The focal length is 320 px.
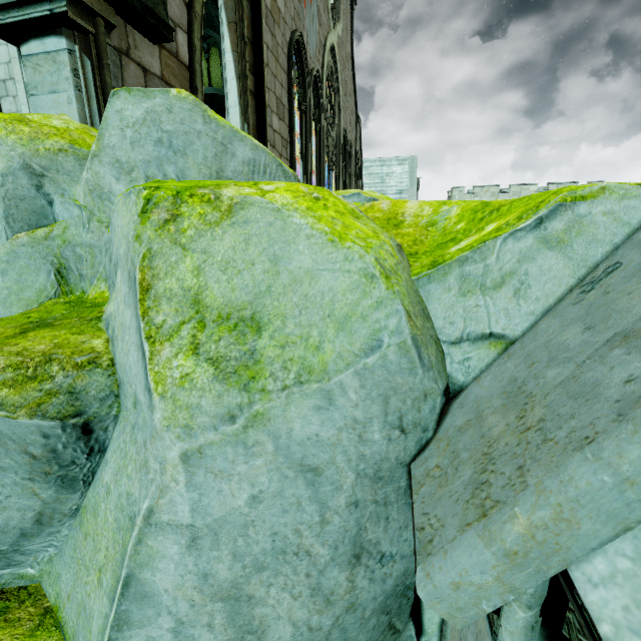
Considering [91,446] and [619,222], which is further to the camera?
[91,446]

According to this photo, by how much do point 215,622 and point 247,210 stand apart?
5.97 ft

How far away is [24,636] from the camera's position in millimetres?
1504

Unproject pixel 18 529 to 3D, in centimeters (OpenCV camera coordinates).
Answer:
(-157, 109, 167)

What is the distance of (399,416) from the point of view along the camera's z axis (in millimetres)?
1385

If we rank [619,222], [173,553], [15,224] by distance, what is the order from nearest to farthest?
[173,553] < [619,222] < [15,224]

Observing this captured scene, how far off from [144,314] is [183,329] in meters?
0.18

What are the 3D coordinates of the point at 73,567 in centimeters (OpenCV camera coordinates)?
(-125, 125, 162)

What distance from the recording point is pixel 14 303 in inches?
104

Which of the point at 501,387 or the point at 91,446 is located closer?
the point at 501,387

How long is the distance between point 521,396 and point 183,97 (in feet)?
11.7

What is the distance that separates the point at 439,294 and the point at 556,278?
50 cm

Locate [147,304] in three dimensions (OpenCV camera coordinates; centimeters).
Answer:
(-74, -7, 137)

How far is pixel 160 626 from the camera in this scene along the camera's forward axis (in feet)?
4.17

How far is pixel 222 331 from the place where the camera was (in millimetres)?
1376

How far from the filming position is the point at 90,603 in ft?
4.63

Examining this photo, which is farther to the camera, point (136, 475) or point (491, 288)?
point (491, 288)

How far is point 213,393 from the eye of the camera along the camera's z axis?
1.23 metres

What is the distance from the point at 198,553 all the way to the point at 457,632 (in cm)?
147

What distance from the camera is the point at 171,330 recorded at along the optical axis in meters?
1.33

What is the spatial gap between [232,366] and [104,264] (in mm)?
2195

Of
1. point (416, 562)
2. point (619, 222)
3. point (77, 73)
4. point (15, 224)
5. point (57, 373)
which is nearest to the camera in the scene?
point (416, 562)

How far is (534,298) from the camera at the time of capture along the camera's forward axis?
1487mm
